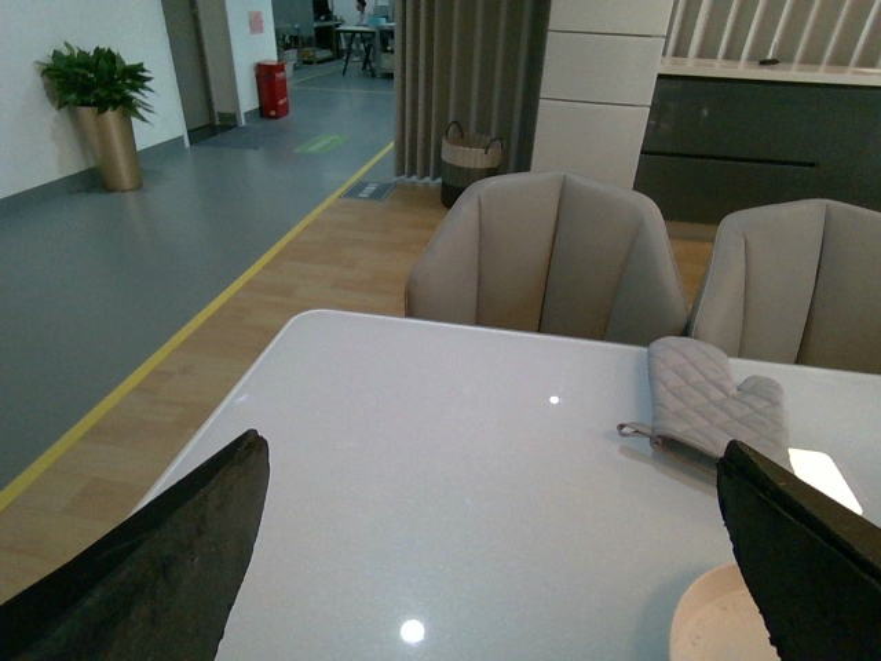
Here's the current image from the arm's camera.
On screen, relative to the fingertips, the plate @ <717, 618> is lower.
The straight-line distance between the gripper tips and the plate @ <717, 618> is 0.43 m.
